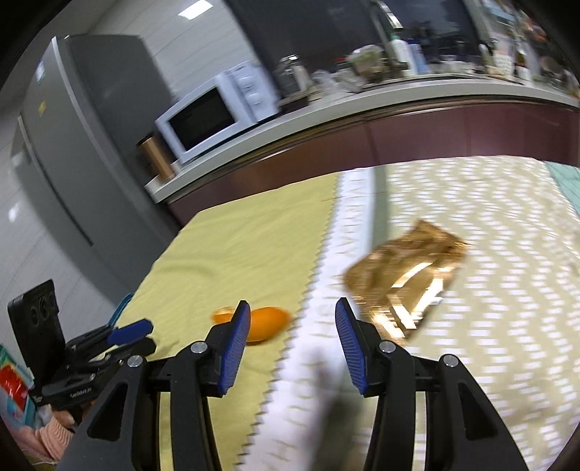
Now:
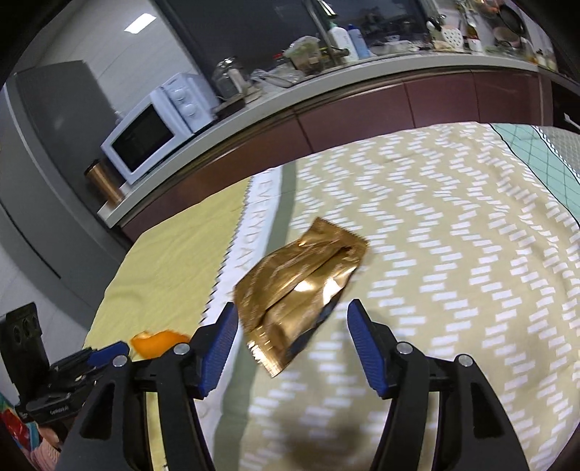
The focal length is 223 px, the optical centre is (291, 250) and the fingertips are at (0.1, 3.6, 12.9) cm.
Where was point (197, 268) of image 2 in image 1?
[288, 250]
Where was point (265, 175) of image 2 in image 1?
[355, 174]
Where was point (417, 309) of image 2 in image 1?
[501, 300]
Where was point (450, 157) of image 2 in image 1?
[515, 186]
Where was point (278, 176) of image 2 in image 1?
[370, 177]
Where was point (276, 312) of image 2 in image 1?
[397, 294]
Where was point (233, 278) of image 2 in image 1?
[338, 263]
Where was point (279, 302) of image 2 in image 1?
[404, 285]
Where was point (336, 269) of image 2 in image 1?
[444, 263]
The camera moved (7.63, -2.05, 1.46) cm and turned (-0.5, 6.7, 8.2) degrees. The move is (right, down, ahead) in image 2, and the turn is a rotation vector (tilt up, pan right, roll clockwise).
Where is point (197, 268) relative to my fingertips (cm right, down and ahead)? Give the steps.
In image 1: (288, 250)
Lens distortion: too large to triangulate
Estimated depth ≈ 24.4 cm
Right of the camera ≈ -11.0 cm
Down from the camera ≈ 2.1 cm
Offset = (right, down, depth) − fingertips = (-11.0, 2.1, 24.4) − (0.1, 3.6, 12.9) = (-11.1, -1.5, 11.5) cm
Is that point where the fingertips would close? no
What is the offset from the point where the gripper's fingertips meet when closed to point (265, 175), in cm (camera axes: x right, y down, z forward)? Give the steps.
In image 1: (355, 174)
Lens distortion: too large to triangulate
Estimated depth ≈ 29.7 cm
Right of the camera ≈ -3.6 cm
Down from the camera ≈ -10.4 cm
Offset = (right, down, depth) − fingertips = (-3.6, -10.4, 29.7) − (0.1, 3.6, 12.9) = (-3.7, -14.0, 16.8) cm
Is that point where the fingertips would close? no
